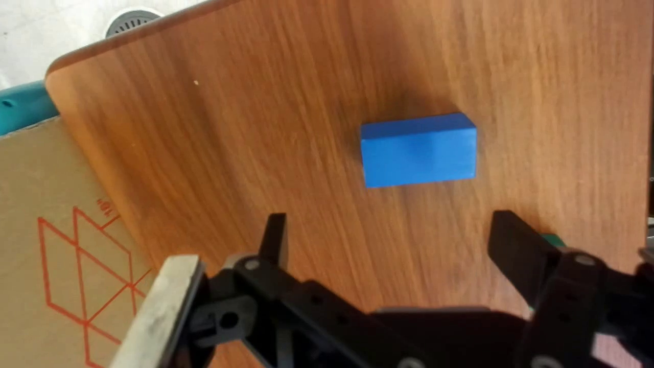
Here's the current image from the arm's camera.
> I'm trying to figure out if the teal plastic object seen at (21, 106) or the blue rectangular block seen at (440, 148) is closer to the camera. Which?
The blue rectangular block
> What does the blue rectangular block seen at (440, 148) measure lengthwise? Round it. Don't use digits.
Two inches
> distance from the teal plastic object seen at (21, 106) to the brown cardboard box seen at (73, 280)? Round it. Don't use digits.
Four inches
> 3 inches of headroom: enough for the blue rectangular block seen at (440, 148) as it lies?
Yep
